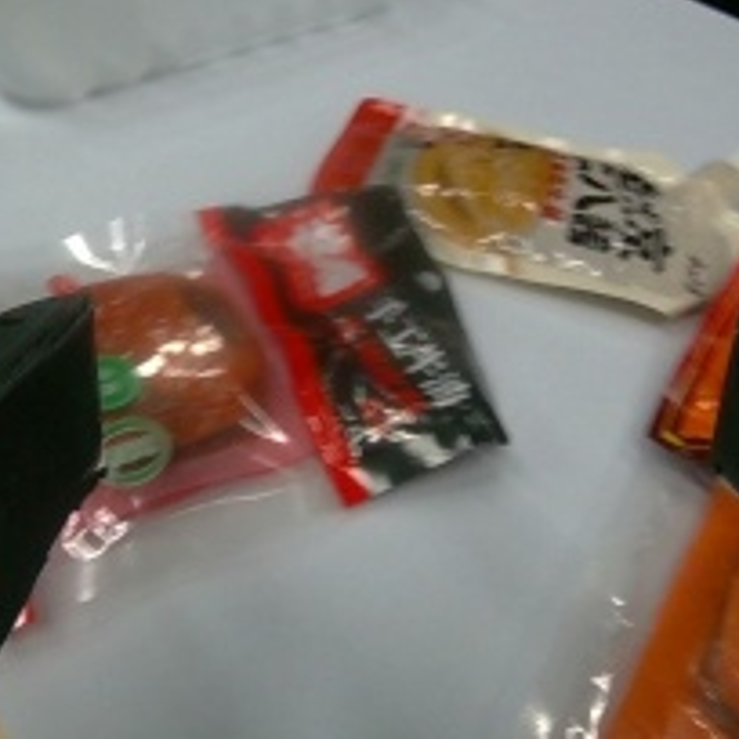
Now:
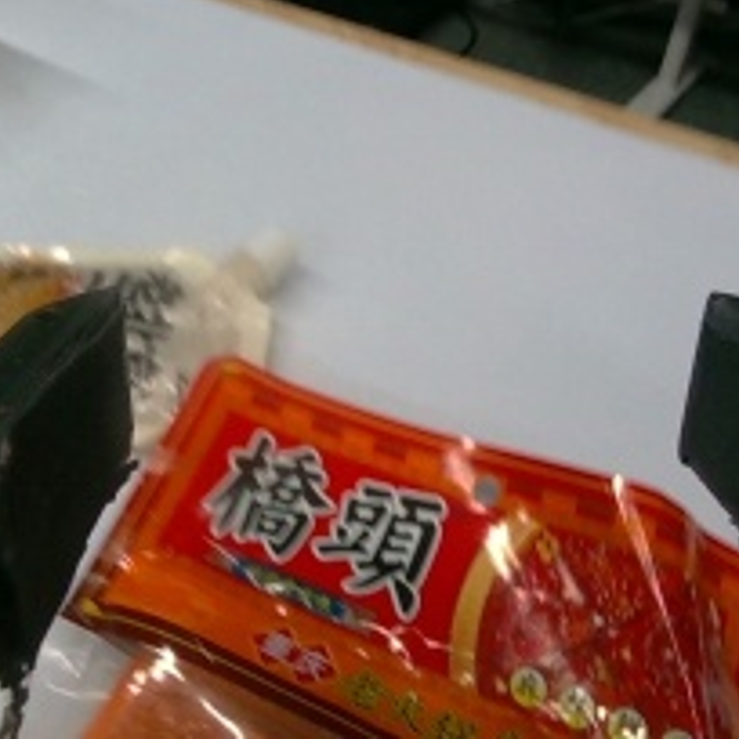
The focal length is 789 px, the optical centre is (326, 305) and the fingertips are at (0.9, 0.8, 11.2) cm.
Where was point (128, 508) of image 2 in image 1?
[684, 364]
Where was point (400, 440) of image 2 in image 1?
out of view
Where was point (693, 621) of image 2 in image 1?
out of view
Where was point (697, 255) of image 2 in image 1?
out of view
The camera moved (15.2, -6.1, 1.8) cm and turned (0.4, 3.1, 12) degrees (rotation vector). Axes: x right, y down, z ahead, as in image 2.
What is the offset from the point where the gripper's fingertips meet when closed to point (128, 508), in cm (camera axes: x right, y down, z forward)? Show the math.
In image 1: (684, 364)
Lens distortion: small
With the camera's turn undone = (684, 364) rotated by (-0.4, -3.1, -12) degrees = (639, 298)
Parallax in x = 639 - 128 = 511 px
Pixels from centre = 639 - 326 = 313 px
Depth = (focal length · move right - pixels from centre · move ahead) / parallax = (789 · 15.2 - 313 · 1.8) / 511 = (11992.8 - 563.4) / 511 = 11429.4 / 511 = 22.4 cm
Right of the camera = (x - centre x) · depth / focal length = (128 - 326) · 22.4 / 789 = -5.6 cm
Down from the camera = (y - centre y) · depth / focal length = (508 - 305) · 22.4 / 789 = 5.8 cm
Offset = (right, down, depth) - fingertips = (-5.6, 5.8, 22.4) - (0.9, 0.8, 11.2) = (-6.5, 5.0, 11.2) cm
Between the fingers? no
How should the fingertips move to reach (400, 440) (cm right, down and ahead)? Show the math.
In image 1: out of view, so can't triangulate
Depth by eye ≈ 22.8 cm
Right of the camera = (x - centre x) · depth / focal length = (400 - 326) · 22.8 / 789 = 2.1 cm
Down from the camera = (y - centre y) · depth / focal length = (440 - 305) · 22.8 / 789 = 3.9 cm
Offset = (right, down, depth) - fingertips = (2.1, 3.9, 22.8) - (0.9, 0.8, 11.2) = (1.2, 3.1, 11.6) cm
Between the fingers? no
